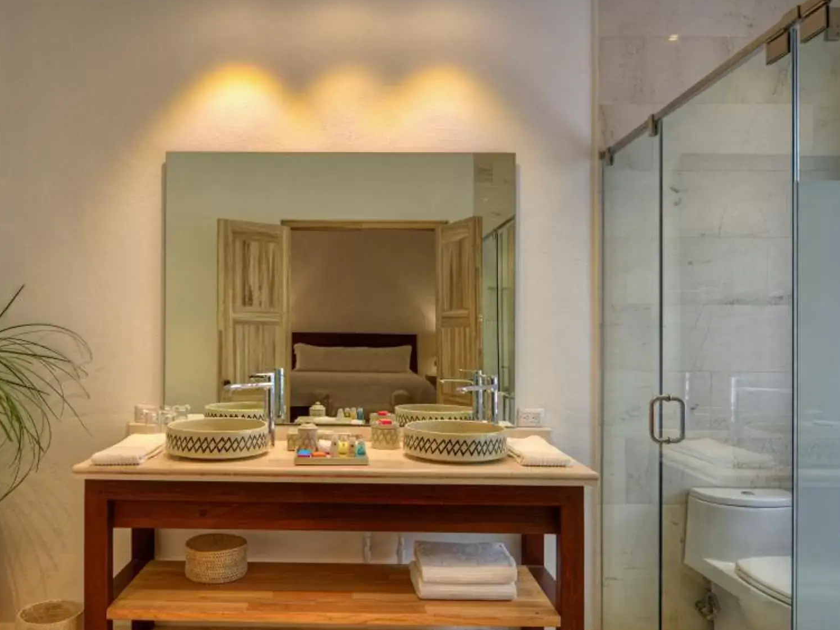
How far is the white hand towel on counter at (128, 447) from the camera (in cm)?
241.0
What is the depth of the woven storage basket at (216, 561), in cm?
257.0
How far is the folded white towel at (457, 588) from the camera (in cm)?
237.9
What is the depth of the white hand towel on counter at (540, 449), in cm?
244.3
